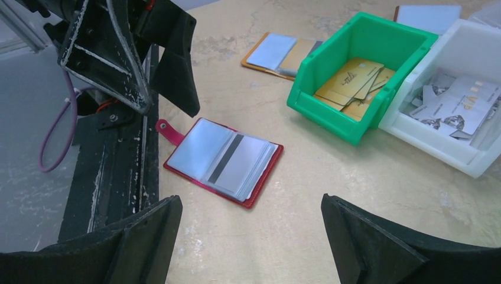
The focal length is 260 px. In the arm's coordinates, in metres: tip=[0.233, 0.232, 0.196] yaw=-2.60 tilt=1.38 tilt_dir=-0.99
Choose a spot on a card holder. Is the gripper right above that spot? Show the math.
Card holder: pixel (221, 158)
Going straight down, the gripper lands at: (280, 250)
Error right in the picture ≈ -0.078 m
Error up in the picture ≈ 0.127 m
Picture right, in the arm's axes = (cos(yaw), sin(yaw)) = (cos(-2.60), sin(-2.60)) = (-0.857, -0.516)
Picture up, in the arm's axes = (-sin(yaw), cos(yaw)) = (0.516, -0.857)
Move = error right × picture right + error up × picture up = -0.078 × (-0.857, -0.516) + 0.127 × (0.516, -0.857) = (0.132, -0.069) m
Goal = tip + move = (0.233, 0.232) + (0.132, -0.069) = (0.365, 0.163) m
Distance to move = √(0.132² + (-0.069)²) = 0.149 m
Lined up (within 0.02 m)? 0.149 ≥ 0.02, so no
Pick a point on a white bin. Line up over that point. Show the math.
White bin: pixel (465, 52)
Going straight down, the gripper lands at: (280, 250)
Error right in the picture ≈ 0.276 m
Error up in the picture ≈ 0.242 m
Picture right, in the arm's axes = (cos(yaw), sin(yaw)) = (cos(-2.60), sin(-2.60)) = (-0.857, -0.516)
Picture up, in the arm's axes = (-sin(yaw), cos(yaw)) = (0.516, -0.857)
Move = error right × picture right + error up × picture up = 0.276 × (-0.857, -0.516) + 0.242 × (0.516, -0.857) = (-0.112, -0.350) m
Goal = tip + move = (0.233, 0.232) + (-0.112, -0.350) = (0.121, -0.118) m
Distance to move = √((-0.112)² + (-0.350)²) = 0.367 m
Lined up already (within 0.02 m)? 0.367 ≥ 0.02, so no
